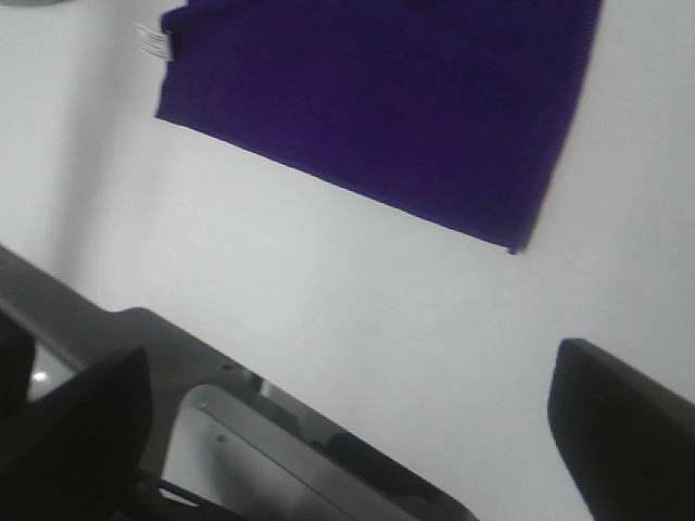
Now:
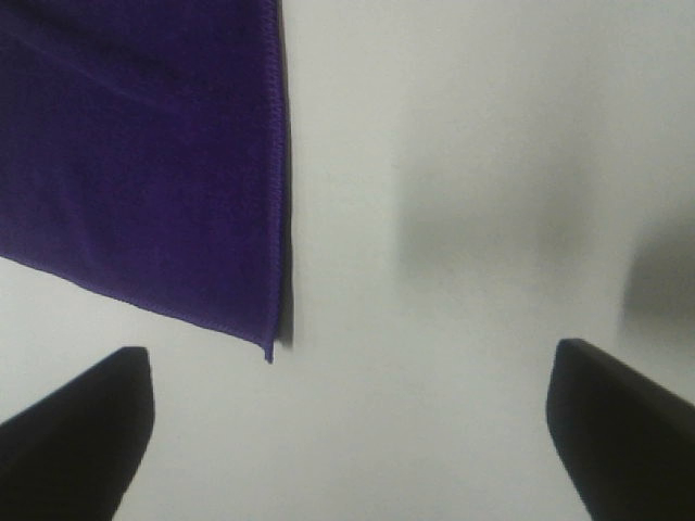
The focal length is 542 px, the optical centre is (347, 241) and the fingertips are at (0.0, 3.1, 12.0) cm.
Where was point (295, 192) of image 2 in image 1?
[567, 146]
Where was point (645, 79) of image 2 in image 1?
out of view
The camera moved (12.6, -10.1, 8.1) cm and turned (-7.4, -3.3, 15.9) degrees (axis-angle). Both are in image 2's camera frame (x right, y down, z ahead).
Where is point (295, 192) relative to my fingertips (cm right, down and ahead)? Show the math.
Same point in image 1: (567, 146)
Lens distortion: small
Without the rotation = (567, 146) rotated by (7.4, 3.3, -15.9) degrees = (566, 3)
Disparity in x = 566 - 295 = 271 px
Pixels from centre = 566 - 347 = 219 px
Depth = (focal length * move right - pixels from centre * move ahead) / disparity = (542 * 12.6 - 219 * 8.1) / 271 = (6829.2 - 1773.9) / 271 = 5055.3 / 271 = 18.7 cm
Right of the camera = (x - centre x) * depth / focal length = (295 - 347) * 18.7 / 542 = -1.8 cm
Down from the camera = (y - centre y) * depth / focal length = (192 - 241) * 18.7 / 542 = -1.7 cm
From the fingertips = (right, down, depth) - fingertips = (-1.8, -1.7, 18.7) - (0.0, 3.1, 12.0) = (-1.8, -4.8, 6.7) cm
Is that point where the fingertips would close? no
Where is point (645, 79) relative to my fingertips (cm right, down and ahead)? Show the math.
Same point in image 1: out of view, so can't triangulate
Depth by eye ≈ 12.7 cm
Right of the camera = (x - centre x) * depth / focal length = (645 - 347) * 12.7 / 542 = 7.0 cm
Down from the camera = (y - centre y) * depth / focal length = (79 - 241) * 12.7 / 542 = -3.8 cm
From the fingertips = (right, down, depth) - fingertips = (7.0, -3.8, 12.7) - (0.0, 3.1, 12.0) = (7.0, -6.9, 0.7) cm
Is that point where the fingertips would close? no
